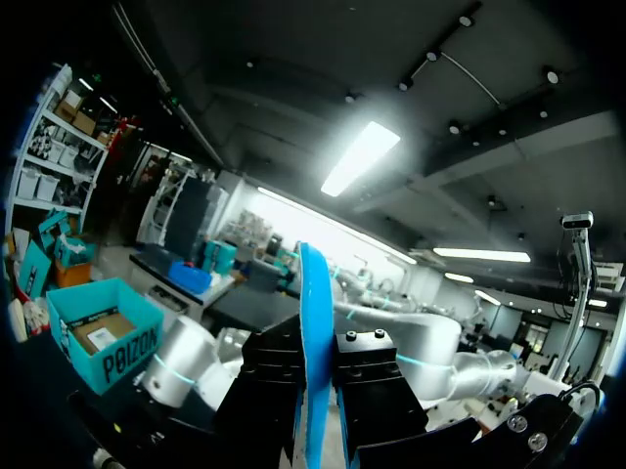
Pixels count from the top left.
I'm checking: point 282,125 further than 7 meters from the camera? True or false? False.
Give the depth of point 452,199 relative to the camera. Measure in metres. Just the number. 2.67
Not the pixel distance, the real one: how far is point 452,199 from point 282,125 (metres)? Just the number. 3.15
closest to cam between point 444,227 and point 280,304? point 280,304
Tell me how far into the scene point 180,277 sits, measured from the camera. Measure in metres. Just the number. 1.31
If I'm looking through this camera, how far away is point 372,186 (metres)? Just the number. 4.01
Work out how far point 177,180 is from the camera's viewpoint. Measure in metres. Just the number. 4.15
